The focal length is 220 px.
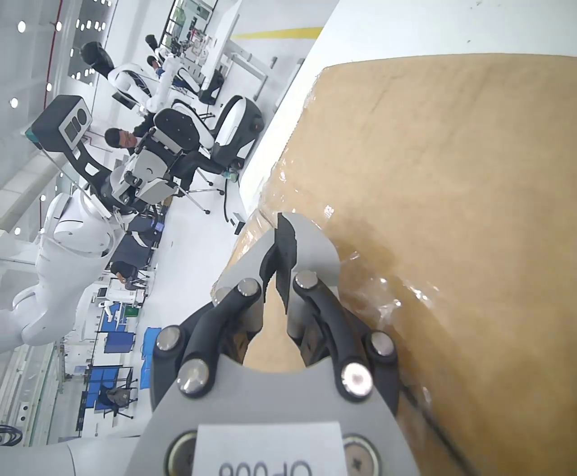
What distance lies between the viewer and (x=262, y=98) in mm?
2163

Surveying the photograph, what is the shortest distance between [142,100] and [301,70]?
1687 mm

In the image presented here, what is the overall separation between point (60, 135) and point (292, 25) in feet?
8.910

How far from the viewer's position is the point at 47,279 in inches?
12.80

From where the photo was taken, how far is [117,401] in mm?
3545

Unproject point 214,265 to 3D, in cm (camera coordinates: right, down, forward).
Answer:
(-69.1, 34.9, 222.3)

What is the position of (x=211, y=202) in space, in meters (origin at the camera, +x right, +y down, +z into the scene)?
(-0.872, -0.367, 2.691)

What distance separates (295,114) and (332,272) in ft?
1.605

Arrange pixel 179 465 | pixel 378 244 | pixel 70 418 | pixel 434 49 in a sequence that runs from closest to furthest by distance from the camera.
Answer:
pixel 179 465, pixel 378 244, pixel 434 49, pixel 70 418

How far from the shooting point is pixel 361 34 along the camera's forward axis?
36.4 centimetres

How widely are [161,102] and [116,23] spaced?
5.294 m

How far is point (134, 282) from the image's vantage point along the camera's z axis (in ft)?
15.040

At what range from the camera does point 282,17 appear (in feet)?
7.426

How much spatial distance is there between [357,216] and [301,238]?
0.193ft

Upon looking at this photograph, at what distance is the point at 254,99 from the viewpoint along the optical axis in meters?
2.293

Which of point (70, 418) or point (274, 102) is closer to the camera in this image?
point (274, 102)

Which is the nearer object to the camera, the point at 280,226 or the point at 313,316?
the point at 313,316

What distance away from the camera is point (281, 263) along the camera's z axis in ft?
0.363

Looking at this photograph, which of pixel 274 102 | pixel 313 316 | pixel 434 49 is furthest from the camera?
pixel 274 102

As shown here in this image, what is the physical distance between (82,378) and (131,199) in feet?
20.193

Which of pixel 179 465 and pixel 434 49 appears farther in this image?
pixel 434 49

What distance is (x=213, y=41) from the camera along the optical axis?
1834mm

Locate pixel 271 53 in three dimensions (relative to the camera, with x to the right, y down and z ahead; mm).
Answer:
(-105, -1947, 2260)
